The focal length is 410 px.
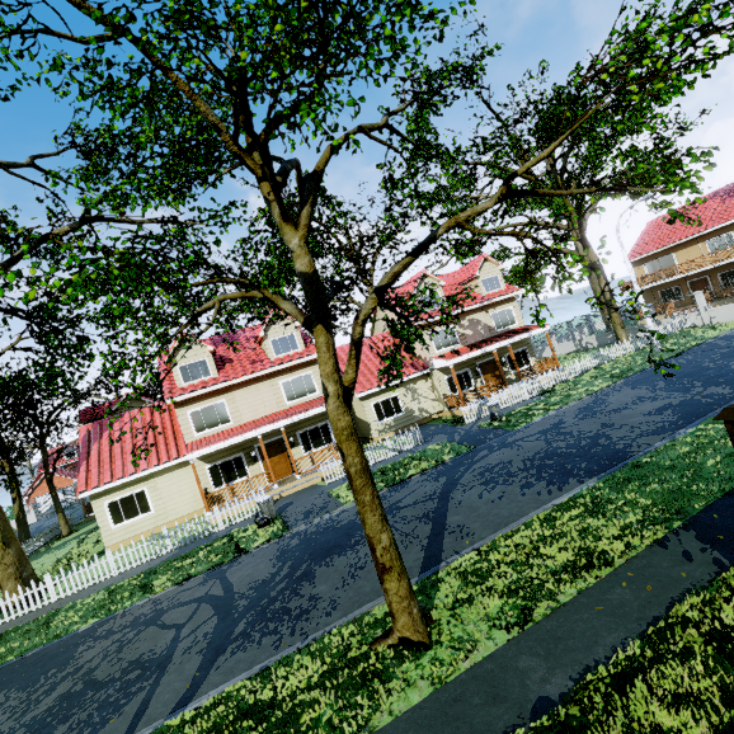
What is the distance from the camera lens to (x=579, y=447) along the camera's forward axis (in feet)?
44.8

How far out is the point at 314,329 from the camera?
265 inches

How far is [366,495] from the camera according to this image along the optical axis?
672cm

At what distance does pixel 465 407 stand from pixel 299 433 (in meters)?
9.34

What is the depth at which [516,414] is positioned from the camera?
21081 mm

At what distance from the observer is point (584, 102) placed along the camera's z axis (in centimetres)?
2568

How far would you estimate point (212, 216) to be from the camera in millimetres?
19515

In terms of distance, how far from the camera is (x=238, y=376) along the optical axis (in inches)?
844

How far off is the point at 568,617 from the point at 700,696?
194 centimetres

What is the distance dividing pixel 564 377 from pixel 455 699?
22.9m

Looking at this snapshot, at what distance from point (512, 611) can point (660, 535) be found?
10.3 feet

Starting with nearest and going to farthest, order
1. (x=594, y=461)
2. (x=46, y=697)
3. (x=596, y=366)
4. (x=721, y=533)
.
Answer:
(x=721, y=533), (x=46, y=697), (x=594, y=461), (x=596, y=366)

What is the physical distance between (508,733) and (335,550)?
7513mm

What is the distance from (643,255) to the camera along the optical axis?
40.5m

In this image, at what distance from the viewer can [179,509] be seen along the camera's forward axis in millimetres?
20862

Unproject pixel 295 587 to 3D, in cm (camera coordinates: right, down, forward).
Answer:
(-185, 563, 1032)

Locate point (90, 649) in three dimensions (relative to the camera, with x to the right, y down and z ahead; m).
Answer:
(-7.37, 7.52, 10.54)

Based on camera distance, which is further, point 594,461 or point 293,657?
point 594,461

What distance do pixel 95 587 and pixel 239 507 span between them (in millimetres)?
5894

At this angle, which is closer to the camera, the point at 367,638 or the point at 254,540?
the point at 367,638

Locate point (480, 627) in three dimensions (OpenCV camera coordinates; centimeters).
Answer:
(183, 423, 667)

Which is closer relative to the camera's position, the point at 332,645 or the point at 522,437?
the point at 332,645

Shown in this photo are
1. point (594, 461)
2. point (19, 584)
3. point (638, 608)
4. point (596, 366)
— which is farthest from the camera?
point (596, 366)
